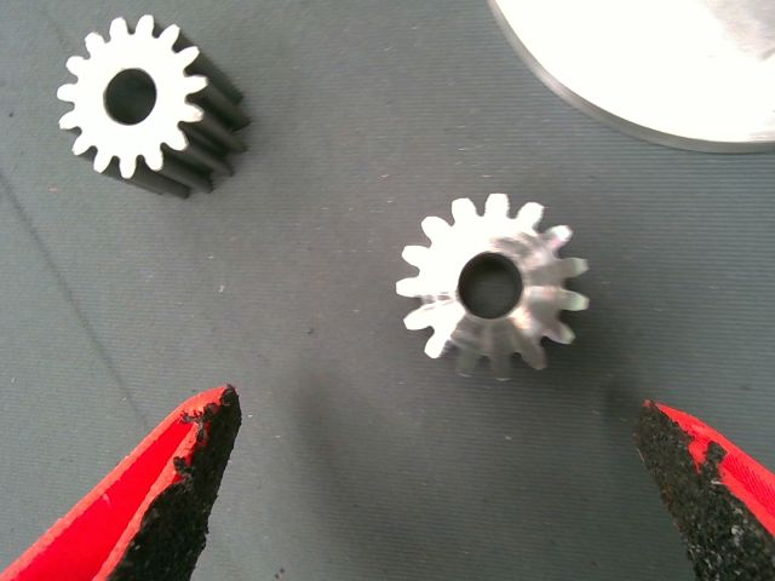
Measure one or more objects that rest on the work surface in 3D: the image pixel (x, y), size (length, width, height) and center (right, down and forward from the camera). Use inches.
1. silver metal gear: [150, 110]; [1.6, 1.5, 1.0]; [-2.4, -1.8, 5.1] in

